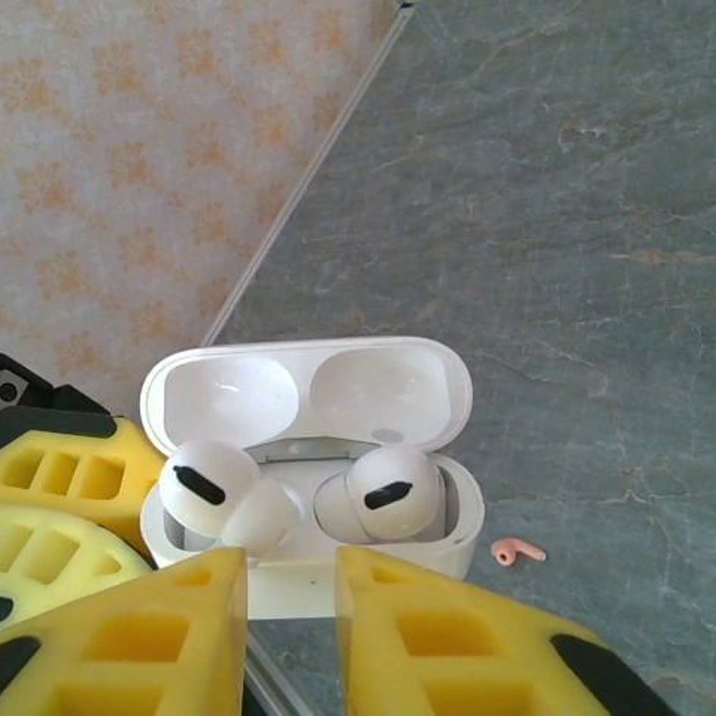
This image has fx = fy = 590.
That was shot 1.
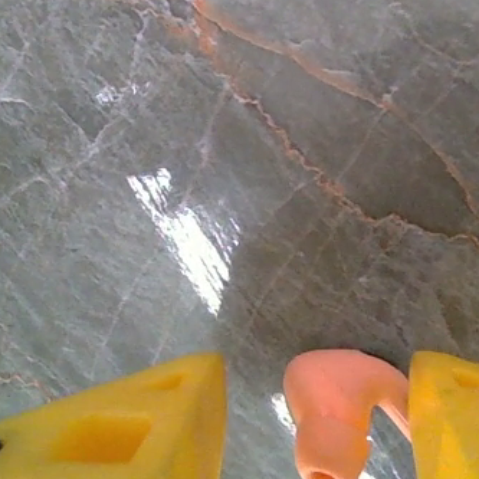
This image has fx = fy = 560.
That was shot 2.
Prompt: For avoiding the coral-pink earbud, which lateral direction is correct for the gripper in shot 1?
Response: left

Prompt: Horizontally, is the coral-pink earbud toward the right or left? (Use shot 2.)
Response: right

